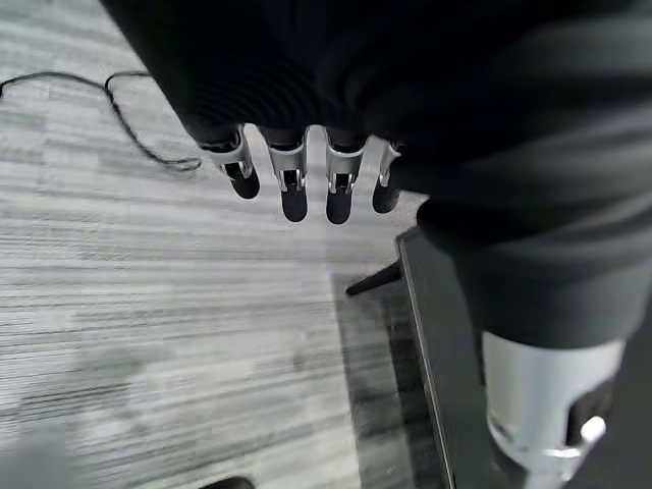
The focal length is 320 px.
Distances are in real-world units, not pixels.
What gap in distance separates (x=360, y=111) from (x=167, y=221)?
678 mm

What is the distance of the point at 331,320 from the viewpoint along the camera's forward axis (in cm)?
77.3

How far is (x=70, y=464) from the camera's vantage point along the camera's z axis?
18.93 inches

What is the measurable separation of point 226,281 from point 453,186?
66.3cm

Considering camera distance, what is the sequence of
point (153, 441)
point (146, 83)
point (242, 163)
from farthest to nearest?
point (146, 83)
point (153, 441)
point (242, 163)

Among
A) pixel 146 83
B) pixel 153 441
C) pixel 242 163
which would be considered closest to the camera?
pixel 242 163

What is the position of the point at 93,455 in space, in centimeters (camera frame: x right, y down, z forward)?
(-37.3, 30.3, 49.7)

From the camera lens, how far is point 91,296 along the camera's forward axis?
0.555 meters

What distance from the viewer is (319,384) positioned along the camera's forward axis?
0.712 meters

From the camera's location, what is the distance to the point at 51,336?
0.513 m

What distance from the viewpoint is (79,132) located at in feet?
2.028

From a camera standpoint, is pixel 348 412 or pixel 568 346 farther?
pixel 348 412

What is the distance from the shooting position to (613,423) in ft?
1.138

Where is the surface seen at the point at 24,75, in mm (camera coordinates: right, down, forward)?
(-582, -351, 596)

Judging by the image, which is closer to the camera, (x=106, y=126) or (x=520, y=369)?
(x=520, y=369)

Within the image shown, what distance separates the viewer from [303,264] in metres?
0.775

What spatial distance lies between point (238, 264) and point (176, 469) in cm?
38.4

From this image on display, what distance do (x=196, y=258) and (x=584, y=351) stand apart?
0.681 m

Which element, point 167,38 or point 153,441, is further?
point 153,441

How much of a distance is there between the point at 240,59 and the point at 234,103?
0.049 ft

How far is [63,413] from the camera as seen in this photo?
0.494m

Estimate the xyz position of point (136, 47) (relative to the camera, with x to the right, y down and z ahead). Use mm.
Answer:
(-43, -47, 71)

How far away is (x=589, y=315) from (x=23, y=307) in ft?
2.303
